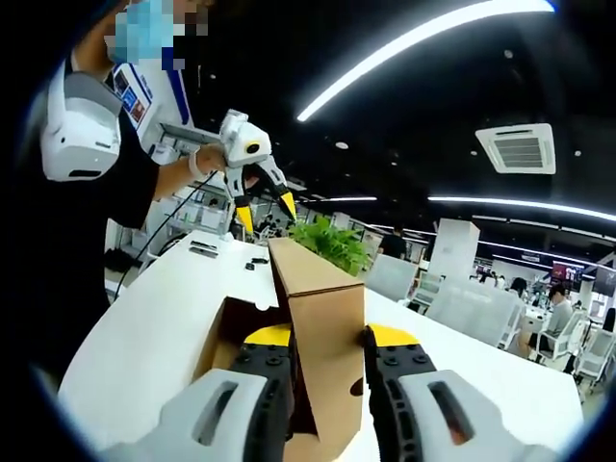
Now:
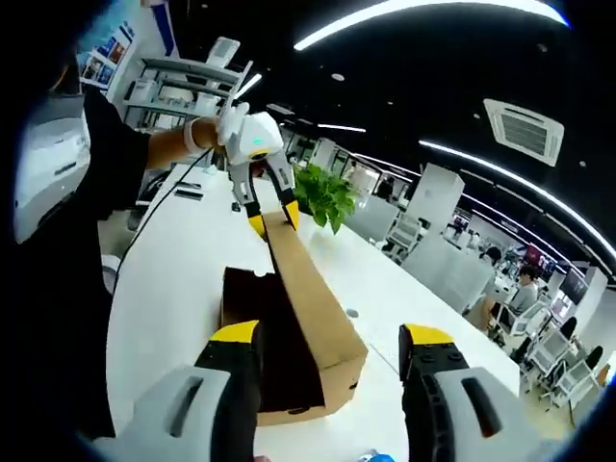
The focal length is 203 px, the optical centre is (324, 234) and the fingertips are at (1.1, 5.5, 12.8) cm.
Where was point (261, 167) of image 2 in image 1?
[254, 177]
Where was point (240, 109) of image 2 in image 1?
[240, 117]
